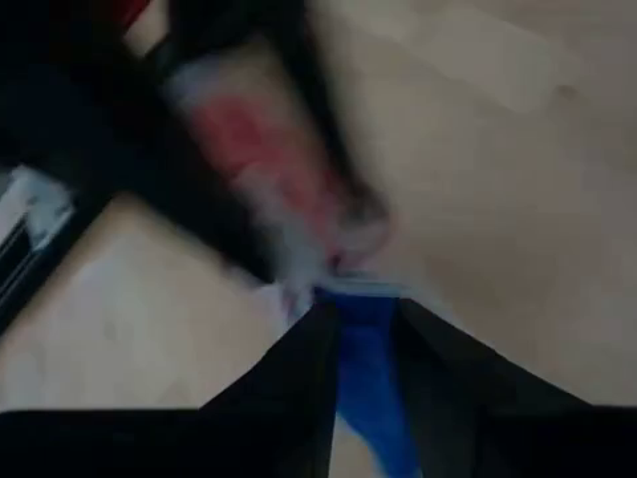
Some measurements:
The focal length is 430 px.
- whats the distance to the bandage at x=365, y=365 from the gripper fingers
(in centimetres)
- Close to 1.2 centimetres.
